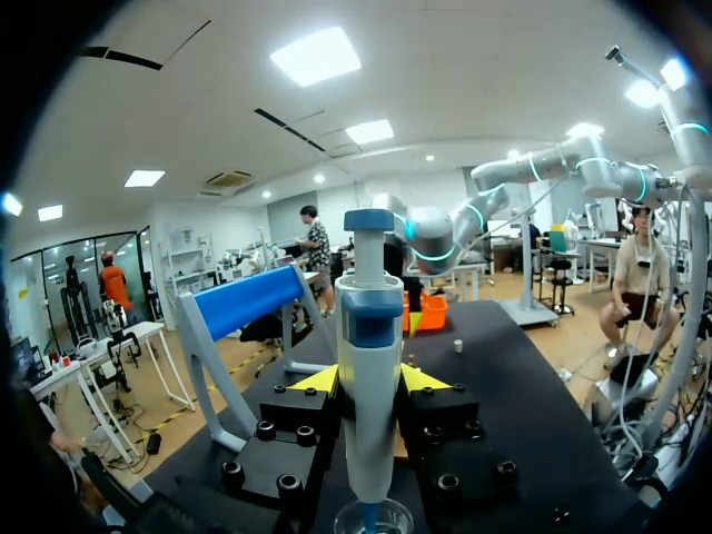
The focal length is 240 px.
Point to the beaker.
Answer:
[373, 518]

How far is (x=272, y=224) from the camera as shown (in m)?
6.030

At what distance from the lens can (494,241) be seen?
182.54 inches

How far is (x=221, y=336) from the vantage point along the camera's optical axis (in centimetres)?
26.6

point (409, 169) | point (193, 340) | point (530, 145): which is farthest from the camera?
point (409, 169)

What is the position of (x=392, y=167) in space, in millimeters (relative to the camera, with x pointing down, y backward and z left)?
(-2363, -4638, -531)

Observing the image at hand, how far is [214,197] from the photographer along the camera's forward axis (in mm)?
3993

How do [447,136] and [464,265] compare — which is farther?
[447,136]

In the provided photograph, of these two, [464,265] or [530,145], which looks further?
[530,145]

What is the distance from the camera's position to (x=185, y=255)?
12.192ft

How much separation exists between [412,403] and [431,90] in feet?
9.439

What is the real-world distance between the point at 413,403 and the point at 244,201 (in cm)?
615.3

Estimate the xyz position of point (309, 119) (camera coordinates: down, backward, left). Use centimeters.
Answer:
(-191.3, -232.3, 69.2)

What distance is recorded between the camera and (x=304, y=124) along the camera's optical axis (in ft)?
7.910

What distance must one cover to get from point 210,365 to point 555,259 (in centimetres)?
320.0

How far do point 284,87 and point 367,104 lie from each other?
102.3 cm

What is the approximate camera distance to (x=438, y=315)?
69.3cm

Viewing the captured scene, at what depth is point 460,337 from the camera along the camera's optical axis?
0.614m
